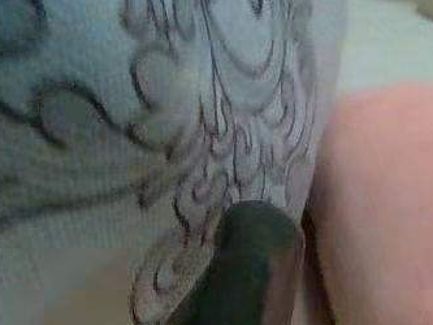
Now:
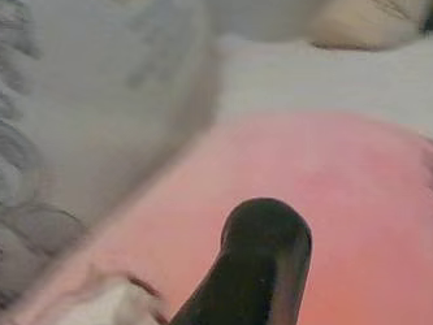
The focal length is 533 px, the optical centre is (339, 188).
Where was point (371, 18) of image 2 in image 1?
out of view
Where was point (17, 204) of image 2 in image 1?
[295, 171]
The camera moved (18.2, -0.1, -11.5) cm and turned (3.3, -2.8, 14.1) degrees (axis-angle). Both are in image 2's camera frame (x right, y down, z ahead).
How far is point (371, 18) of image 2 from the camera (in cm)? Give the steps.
In image 1: out of view, so can't triangulate
Depth ≈ 106.2 cm
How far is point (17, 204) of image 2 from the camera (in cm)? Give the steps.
In image 1: (295, 171)
Lens distortion: small
Corrected for the turn = (295, 171) rotated by (-3.3, 2.8, -14.1) degrees = (322, 209)
Shift in x = 322 − 17 = 305 px
Pixels from centre = 322 − 339 = -17 px
Depth = (focal length × move right − pixels from centre × move ahead) ÷ shift = (533 × 18.2 − (-17) × (-11.5)) ÷ 305 = (9700.6 − 195.5) ÷ 305 = 9505.1 ÷ 305 = 31.2 cm
